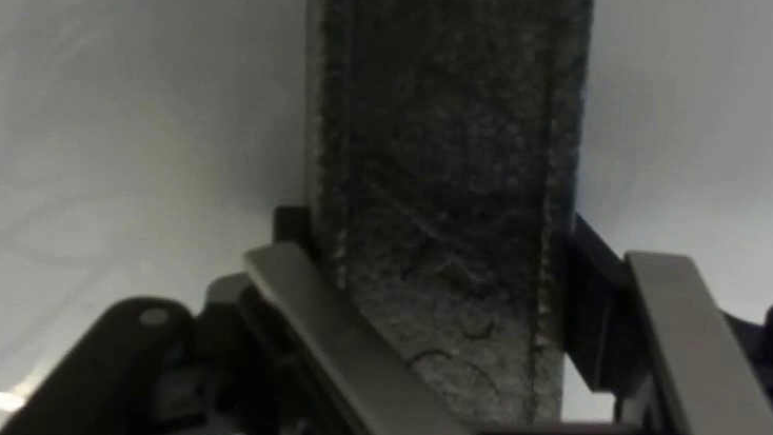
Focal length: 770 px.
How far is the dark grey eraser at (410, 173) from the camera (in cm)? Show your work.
Real span ~ 4.9 cm
Opposite edges: (306, 172), (576, 176)
Apparent span = sqrt((576 - 306)**2 + (176 - 172)**2) = 270 px
Depth = focal length * real span / apparent span = 770 * 4.9 / 270 = 14.0 cm
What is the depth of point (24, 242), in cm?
17.9
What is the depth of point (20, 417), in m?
0.09
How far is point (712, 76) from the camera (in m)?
0.17
